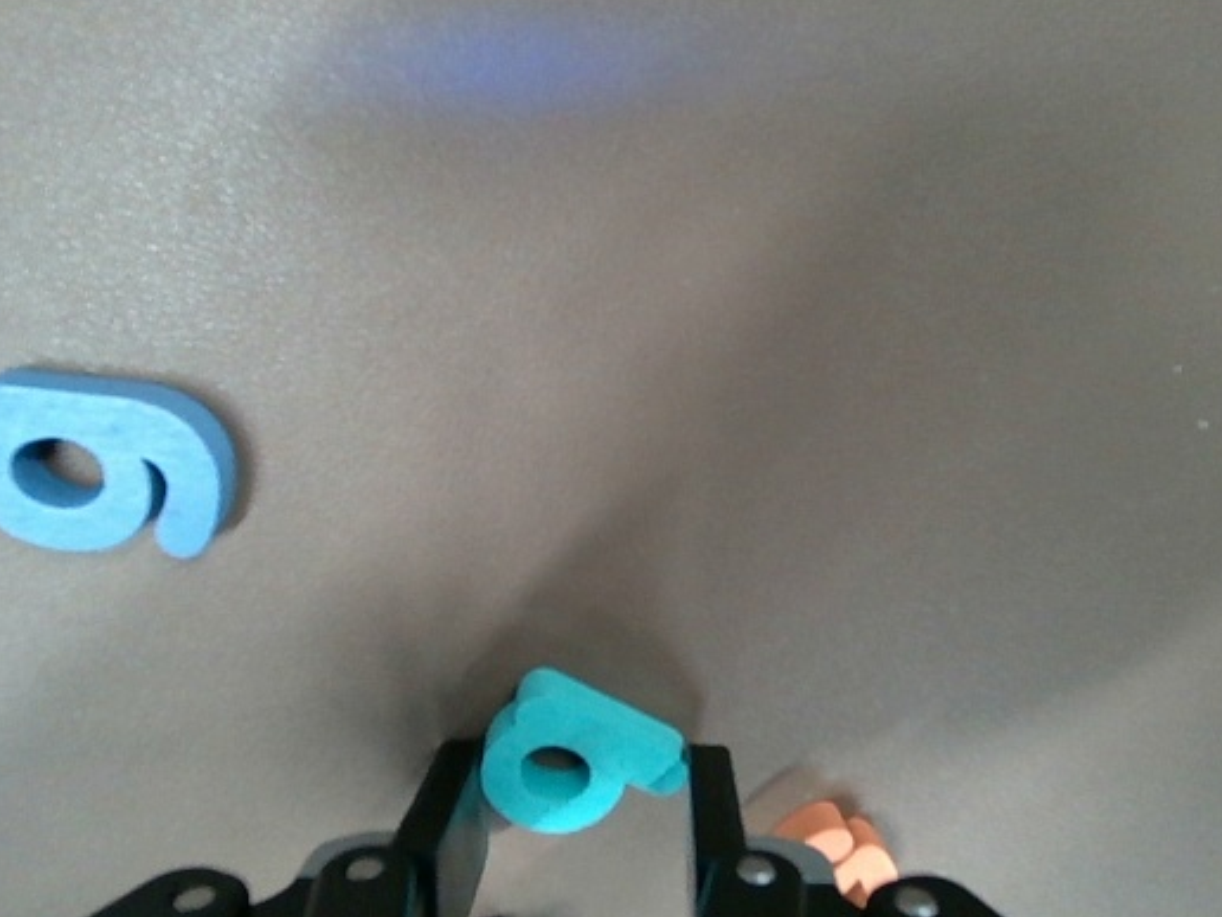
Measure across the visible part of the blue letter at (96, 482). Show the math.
True span ≈ 2.5 cm
Opposite edges: (91, 551), (104, 378)
Apparent span = sqrt((104 - 91)^2 + (551 - 378)^2) = 173 px
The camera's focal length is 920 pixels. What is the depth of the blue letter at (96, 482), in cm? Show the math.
Distance = focal length * true span / apparent span = 920 * 2.5 / 173 = 13.3 cm
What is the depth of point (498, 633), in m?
0.149
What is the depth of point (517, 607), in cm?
14.8
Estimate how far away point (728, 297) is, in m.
0.136
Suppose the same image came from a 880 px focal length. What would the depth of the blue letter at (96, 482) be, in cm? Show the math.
Distance = focal length * true span / apparent span = 880 * 2.5 / 173 = 12.7 cm
